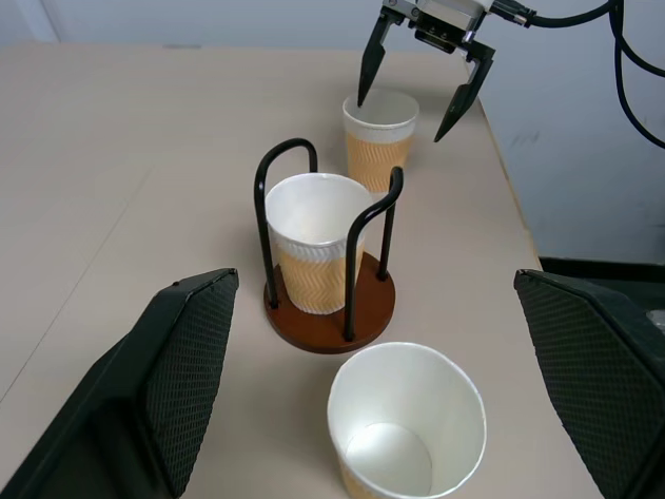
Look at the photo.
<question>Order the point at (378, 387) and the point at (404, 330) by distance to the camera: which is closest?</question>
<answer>the point at (378, 387)</answer>
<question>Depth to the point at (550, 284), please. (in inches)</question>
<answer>3.4 in</answer>
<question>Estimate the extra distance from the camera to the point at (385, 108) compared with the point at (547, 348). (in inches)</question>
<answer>12.9 in</answer>
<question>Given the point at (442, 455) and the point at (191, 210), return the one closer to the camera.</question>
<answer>the point at (442, 455)</answer>
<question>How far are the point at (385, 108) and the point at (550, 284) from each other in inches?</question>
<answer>14.2 in</answer>
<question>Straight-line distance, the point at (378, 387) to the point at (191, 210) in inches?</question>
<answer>10.6 in</answer>
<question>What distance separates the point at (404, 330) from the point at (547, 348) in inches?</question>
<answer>9.2 in</answer>
